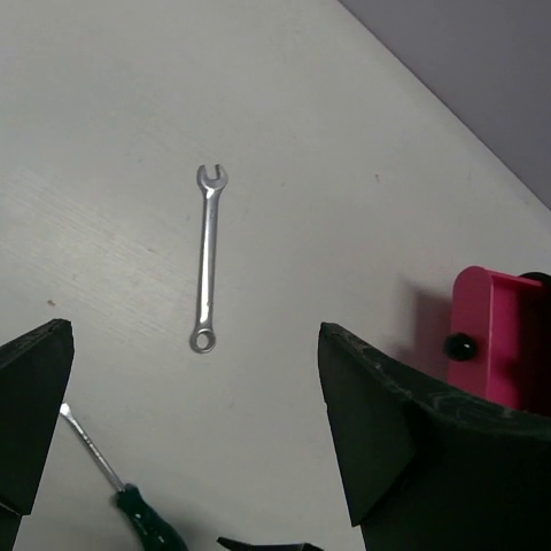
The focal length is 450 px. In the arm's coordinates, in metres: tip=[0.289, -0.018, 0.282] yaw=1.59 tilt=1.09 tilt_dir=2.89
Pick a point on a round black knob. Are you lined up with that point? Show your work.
Round black knob: pixel (459, 347)
Where the gripper would land if it went straight down: (65, 339)
Offset right in the picture ≈ 0.380 m
Offset up in the picture ≈ -0.007 m
Picture right, in the arm's axes = (cos(yaw), sin(yaw)) = (cos(1.59), sin(1.59)) = (-0.019, 1.000)
Picture up, in the arm's axes = (-sin(yaw), cos(yaw)) = (-1.000, -0.019)
Move = offset right × picture right + offset up × picture up = 0.380 × (-0.019, 1.000) + (-0.007) × (-1.000, -0.019) = (0.000, 0.380) m
Target = tip + move = (0.289, -0.018) + (0.000, 0.380) = (0.289, 0.362) m
Length of the move = √(0.000² + 0.380²) = 0.380 m
Lined up (within 0.02 m)? 0.380 ≥ 0.02, so no
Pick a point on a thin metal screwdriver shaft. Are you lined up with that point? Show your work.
Thin metal screwdriver shaft: pixel (119, 487)
Where the gripper would land if it went straight down: (65, 339)
Offset right in the picture ≈ 0.052 m
Offset up in the picture ≈ -0.128 m
Picture right, in the arm's axes = (cos(yaw), sin(yaw)) = (cos(1.59), sin(1.59)) = (-0.019, 1.000)
Picture up, in the arm's axes = (-sin(yaw), cos(yaw)) = (-1.000, -0.019)
Move = offset right × picture right + offset up × picture up = 0.052 × (-0.019, 1.000) + (-0.128) × (-1.000, -0.019) = (0.127, 0.054) m
Target = tip + move = (0.289, -0.018) + (0.127, 0.054) = (0.416, 0.036) m
Length of the move = √(0.127² + 0.054²) = 0.138 m
Lined up (within 0.02 m)? 0.138 ≥ 0.02, so no
